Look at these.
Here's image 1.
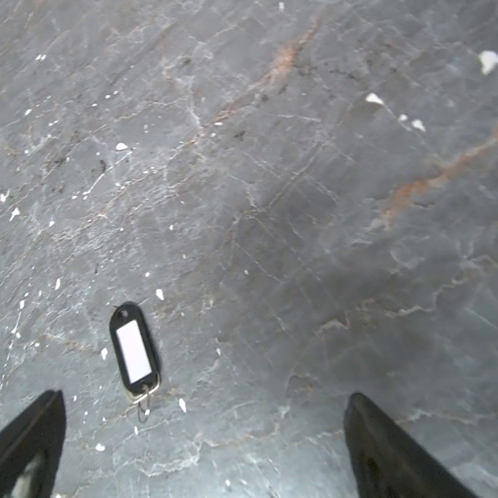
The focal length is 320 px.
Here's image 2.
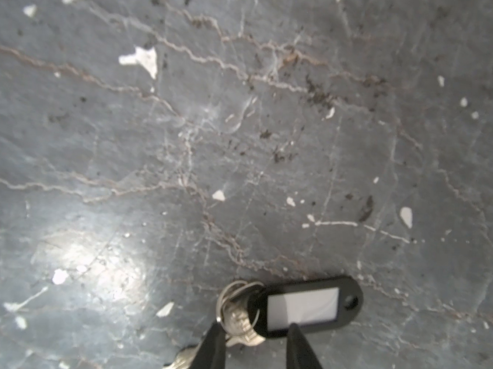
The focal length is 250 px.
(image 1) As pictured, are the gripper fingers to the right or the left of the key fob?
Right
